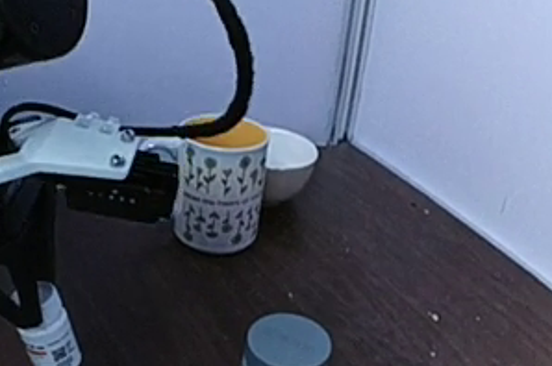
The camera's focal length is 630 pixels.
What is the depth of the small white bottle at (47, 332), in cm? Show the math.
True span ≈ 2.9 cm
Edge pixels: (25, 342), (69, 323)
Apparent span = √((69 − 25)² + (342 − 323)²) = 48 px
Depth = focal length × true span / apparent span = 630 × 2.9 / 48 = 38.1 cm
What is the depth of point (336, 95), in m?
0.917
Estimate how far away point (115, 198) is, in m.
0.301
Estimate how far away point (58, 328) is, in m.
0.371
